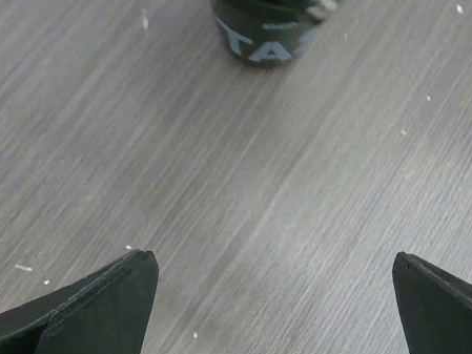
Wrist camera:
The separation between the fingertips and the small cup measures 0.144 meters.
